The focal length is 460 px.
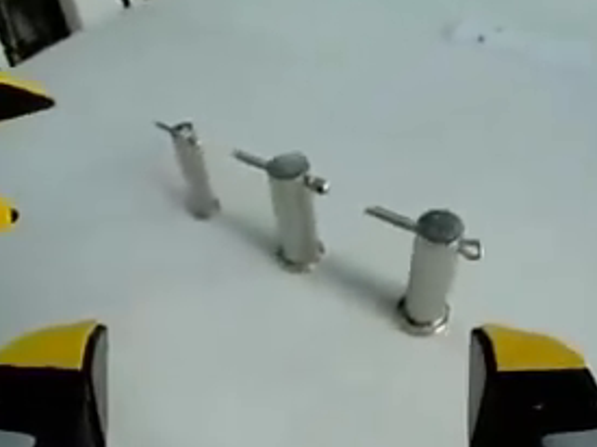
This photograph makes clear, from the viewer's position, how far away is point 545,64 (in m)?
0.375

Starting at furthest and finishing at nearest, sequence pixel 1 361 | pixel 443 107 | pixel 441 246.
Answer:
pixel 443 107, pixel 441 246, pixel 1 361

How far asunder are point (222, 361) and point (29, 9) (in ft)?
8.240

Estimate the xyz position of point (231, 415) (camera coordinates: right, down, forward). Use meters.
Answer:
(-0.028, 0.087, 0.193)

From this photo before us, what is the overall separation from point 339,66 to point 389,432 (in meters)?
0.318

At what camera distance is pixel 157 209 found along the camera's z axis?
28.9 centimetres

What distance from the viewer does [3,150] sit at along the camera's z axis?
35.2 cm

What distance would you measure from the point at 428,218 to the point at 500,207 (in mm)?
110

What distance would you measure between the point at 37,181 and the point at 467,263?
0.308 meters

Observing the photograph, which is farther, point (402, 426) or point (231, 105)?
point (231, 105)

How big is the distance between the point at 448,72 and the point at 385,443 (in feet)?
1.027

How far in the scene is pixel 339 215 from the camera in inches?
10.76

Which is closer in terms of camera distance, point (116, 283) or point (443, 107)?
point (116, 283)

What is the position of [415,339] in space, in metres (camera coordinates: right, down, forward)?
(0.056, 0.057, 0.212)

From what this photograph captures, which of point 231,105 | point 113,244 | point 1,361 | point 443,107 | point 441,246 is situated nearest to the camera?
point 1,361

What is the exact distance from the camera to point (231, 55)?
0.438 metres

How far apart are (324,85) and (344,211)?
0.150 meters

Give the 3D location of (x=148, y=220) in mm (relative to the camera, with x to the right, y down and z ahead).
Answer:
(-94, 0, 283)

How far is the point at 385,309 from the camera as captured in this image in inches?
8.91

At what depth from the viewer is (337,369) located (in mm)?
206

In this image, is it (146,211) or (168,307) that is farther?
(146,211)

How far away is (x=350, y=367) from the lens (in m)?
0.206

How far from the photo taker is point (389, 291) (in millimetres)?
233
